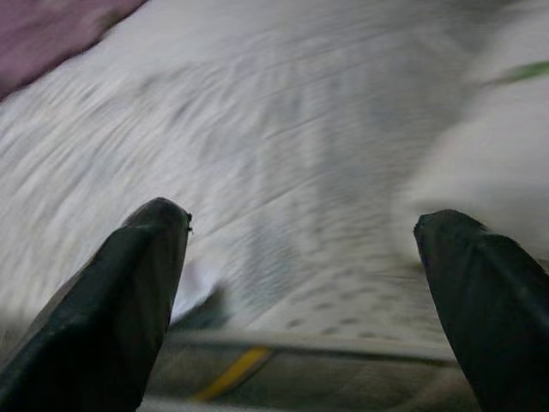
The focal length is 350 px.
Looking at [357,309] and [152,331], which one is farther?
[357,309]

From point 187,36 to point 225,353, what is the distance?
79.5cm

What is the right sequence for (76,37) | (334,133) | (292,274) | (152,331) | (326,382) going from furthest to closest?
(76,37), (334,133), (292,274), (326,382), (152,331)

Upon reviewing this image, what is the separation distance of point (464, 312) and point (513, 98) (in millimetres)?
282

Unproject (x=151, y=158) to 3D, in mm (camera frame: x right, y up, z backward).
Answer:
(-161, 61, -459)

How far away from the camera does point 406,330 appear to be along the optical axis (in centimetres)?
27.0

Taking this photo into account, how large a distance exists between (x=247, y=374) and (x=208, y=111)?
0.403m

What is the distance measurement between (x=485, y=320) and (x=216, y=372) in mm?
239

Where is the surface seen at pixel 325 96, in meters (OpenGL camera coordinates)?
(0.084, 0.176, -0.570)

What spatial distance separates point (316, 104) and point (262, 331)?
15.15 inches

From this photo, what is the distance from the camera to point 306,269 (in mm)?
314

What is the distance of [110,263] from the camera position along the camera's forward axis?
64 mm

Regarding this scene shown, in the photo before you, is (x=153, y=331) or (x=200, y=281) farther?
(x=200, y=281)

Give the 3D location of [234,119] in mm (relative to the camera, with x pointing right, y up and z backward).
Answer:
(-59, 127, -524)

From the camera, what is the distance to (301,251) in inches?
13.00

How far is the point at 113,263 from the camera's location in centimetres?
6.4

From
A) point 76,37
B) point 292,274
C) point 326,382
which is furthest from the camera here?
point 76,37

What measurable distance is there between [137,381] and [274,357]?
0.694ft

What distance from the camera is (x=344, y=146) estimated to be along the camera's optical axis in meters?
0.458

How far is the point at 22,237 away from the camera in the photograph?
1.197 feet

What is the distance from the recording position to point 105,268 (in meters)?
0.063

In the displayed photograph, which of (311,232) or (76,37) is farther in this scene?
(76,37)

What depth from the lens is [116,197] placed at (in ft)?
1.325
